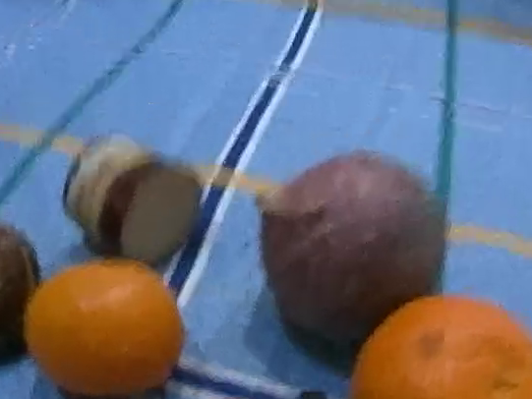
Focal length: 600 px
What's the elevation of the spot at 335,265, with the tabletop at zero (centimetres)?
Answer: ~3 cm
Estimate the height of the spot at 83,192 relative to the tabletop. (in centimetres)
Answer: ~2 cm
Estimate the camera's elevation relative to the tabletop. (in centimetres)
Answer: ~13 cm
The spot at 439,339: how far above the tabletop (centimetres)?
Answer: ~3 cm
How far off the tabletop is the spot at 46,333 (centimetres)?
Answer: ~2 cm
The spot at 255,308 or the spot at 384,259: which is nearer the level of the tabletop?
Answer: The spot at 255,308
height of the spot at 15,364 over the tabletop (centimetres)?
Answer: ~0 cm
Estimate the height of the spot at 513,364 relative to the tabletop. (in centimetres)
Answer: ~3 cm
